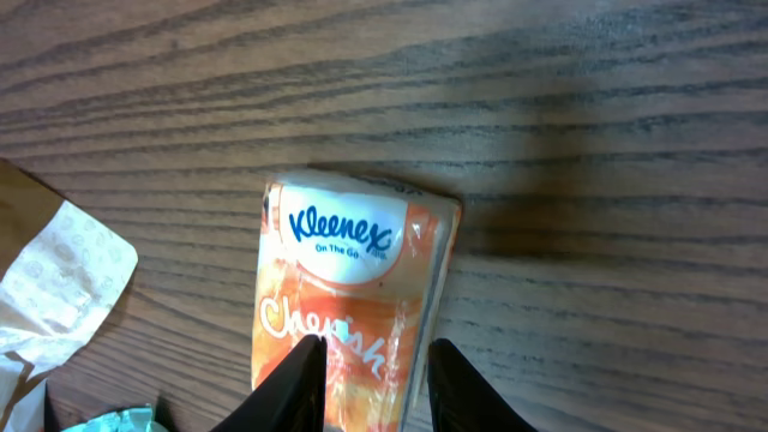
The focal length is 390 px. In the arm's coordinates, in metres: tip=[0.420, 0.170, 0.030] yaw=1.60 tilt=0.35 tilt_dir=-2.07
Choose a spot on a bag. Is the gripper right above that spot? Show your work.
Bag: at (358, 233)
Going straight down, the gripper lands at: (388, 342)
Error right in the picture ≈ -0.008 m
Error up in the picture ≈ 0.029 m
Picture right, in the arm's axes = (cos(yaw), sin(yaw)) = (cos(1.60), sin(1.60)) = (-0.029, 1.000)
Picture up, in the arm's axes = (-sin(yaw), cos(yaw)) = (-1.000, -0.029)
Move = error right × picture right + error up × picture up = -0.008 × (-0.029, 1.000) + 0.029 × (-1.000, -0.029) = (-0.029, -0.009) m
New position = tip + move = (0.420, 0.170) + (-0.029, -0.009) = (0.391, 0.161) m
Length of the move = √((-0.029)² + (-0.009)²) = 0.030 m
Lined up (within 0.02 m)? 0.030 ≥ 0.02, so no
